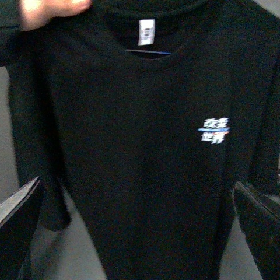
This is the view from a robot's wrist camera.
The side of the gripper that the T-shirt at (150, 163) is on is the right.
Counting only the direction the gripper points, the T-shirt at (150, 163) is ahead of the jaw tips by 22.7 cm.
